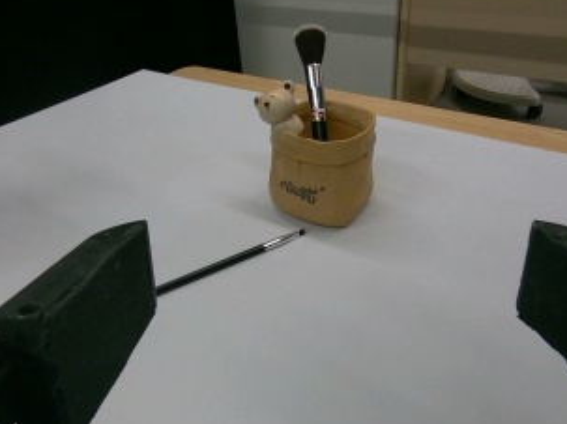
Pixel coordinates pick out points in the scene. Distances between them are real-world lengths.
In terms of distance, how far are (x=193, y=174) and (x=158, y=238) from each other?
3.73 inches

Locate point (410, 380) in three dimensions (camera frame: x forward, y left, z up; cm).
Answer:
(21.2, -6.7, -8.9)

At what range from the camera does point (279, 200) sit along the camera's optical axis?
1.070 feet

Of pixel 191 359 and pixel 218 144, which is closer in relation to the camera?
pixel 191 359

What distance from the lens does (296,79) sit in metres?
1.707

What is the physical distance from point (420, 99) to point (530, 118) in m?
0.479

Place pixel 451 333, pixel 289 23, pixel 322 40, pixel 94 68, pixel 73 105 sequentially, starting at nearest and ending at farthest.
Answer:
pixel 451 333, pixel 322 40, pixel 73 105, pixel 94 68, pixel 289 23

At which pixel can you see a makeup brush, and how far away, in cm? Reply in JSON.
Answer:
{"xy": [311, 66], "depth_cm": 31.6}

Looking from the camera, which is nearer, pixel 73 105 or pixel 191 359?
pixel 191 359

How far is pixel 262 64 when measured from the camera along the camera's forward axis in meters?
1.743

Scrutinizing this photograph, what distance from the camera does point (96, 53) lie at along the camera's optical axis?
53.75 inches

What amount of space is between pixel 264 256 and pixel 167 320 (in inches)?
3.14

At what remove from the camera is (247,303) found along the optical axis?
26.5 cm

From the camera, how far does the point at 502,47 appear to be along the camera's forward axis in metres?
1.296

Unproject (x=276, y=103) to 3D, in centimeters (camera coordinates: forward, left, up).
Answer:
(27.9, 0.5, 7.4)

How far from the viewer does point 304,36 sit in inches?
12.37

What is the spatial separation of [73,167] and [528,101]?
1823 mm

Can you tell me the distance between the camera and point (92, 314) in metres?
0.068
